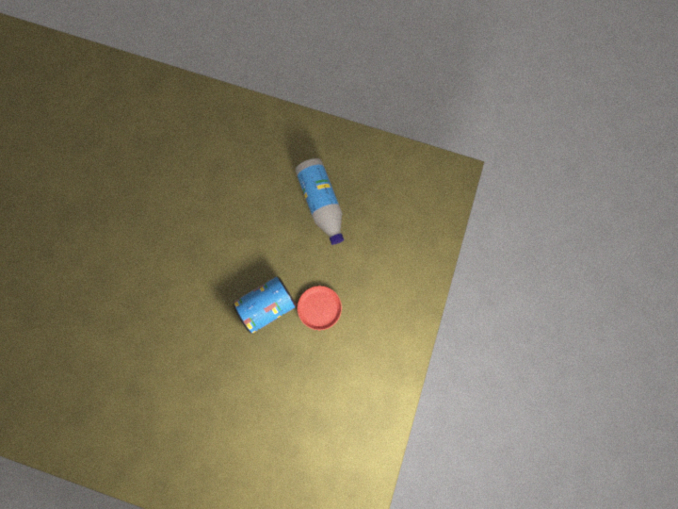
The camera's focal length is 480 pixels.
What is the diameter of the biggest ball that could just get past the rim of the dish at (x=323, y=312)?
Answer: 9 centimetres
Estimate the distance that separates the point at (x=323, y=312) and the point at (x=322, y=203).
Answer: 23 centimetres
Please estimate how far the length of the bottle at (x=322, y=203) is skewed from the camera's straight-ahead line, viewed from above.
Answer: 25°
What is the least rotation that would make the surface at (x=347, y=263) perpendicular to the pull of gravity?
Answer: 0°
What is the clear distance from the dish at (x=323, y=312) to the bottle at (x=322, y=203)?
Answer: 9 centimetres
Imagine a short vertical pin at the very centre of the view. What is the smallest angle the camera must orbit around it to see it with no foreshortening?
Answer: 76°
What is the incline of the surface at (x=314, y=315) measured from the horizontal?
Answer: 0°
